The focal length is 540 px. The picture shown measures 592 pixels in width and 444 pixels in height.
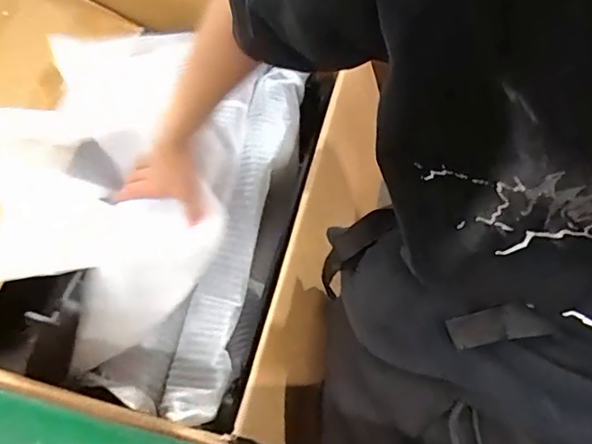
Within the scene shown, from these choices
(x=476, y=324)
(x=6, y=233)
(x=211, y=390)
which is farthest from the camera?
(x=6, y=233)

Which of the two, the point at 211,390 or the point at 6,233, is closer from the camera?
the point at 211,390

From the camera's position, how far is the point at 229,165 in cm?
66.9

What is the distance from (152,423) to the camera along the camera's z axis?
486mm

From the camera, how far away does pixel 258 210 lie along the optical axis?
0.64 meters

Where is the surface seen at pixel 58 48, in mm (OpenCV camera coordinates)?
(-282, -207, 636)

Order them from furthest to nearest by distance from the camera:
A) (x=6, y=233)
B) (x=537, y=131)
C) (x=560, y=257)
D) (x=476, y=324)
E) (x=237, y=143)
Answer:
(x=237, y=143), (x=6, y=233), (x=476, y=324), (x=560, y=257), (x=537, y=131)

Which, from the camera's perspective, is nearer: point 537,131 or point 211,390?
point 537,131

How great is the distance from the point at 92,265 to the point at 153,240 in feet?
0.23

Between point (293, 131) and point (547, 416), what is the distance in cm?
45.4

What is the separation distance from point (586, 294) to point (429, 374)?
0.13 meters

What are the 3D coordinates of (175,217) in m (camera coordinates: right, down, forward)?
(-0.142, -0.005, 0.632)

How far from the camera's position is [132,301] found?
0.55m

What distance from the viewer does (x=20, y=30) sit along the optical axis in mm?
744

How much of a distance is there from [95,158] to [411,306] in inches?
16.85

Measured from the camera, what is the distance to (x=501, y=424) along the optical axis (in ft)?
1.33

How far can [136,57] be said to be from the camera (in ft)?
2.35

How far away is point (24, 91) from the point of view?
736 millimetres

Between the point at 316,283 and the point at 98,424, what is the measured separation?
37.5 centimetres

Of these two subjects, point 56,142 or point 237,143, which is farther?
point 237,143

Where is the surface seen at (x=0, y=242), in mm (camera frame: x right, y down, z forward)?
(-329, 23, 596)

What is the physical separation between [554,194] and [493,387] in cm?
18.2

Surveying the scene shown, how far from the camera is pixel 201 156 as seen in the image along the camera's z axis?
64.9 centimetres
